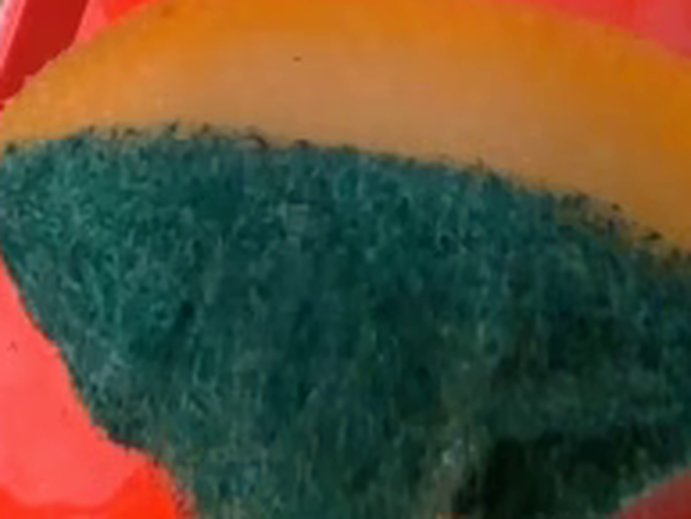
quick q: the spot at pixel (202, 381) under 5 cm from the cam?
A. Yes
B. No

B

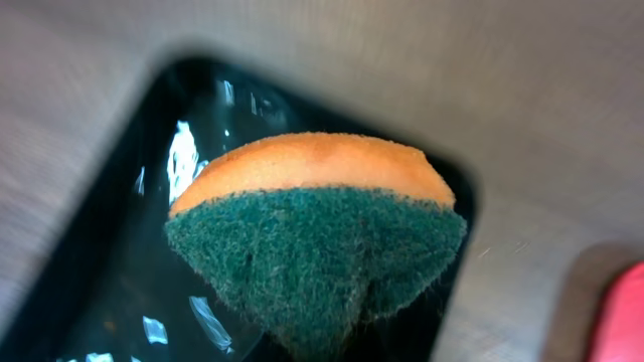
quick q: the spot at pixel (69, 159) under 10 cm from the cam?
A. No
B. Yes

A

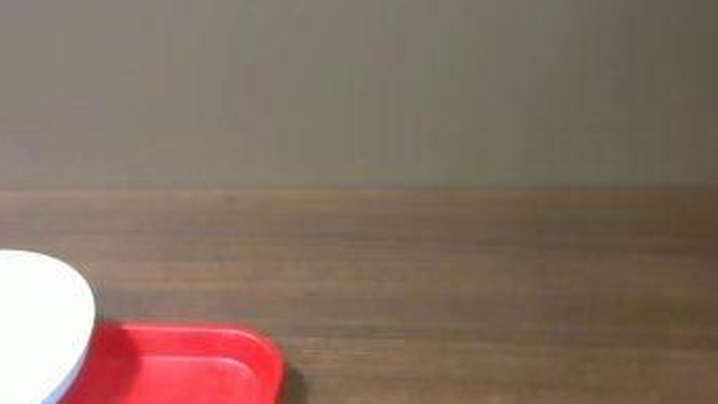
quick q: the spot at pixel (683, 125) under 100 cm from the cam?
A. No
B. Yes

B

